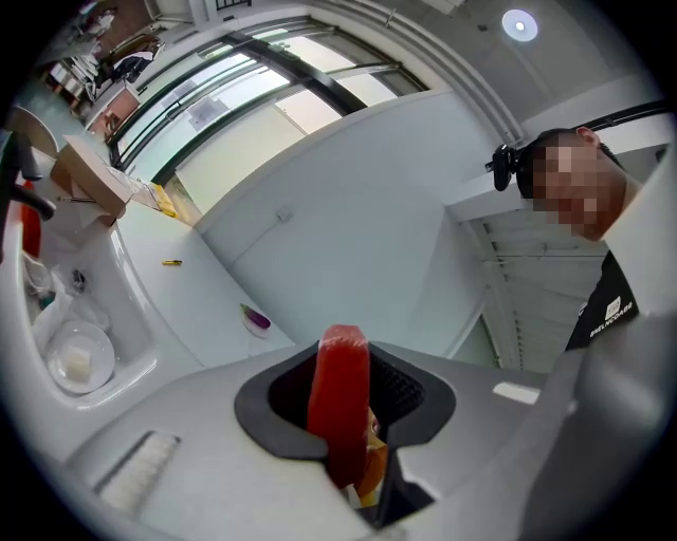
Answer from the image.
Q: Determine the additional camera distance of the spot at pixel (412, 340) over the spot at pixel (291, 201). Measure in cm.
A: 29.2cm
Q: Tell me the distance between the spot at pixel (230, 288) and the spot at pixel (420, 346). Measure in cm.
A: 153.9cm
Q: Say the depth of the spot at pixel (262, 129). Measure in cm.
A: 117.3cm
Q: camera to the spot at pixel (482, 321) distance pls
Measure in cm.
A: 178.7cm
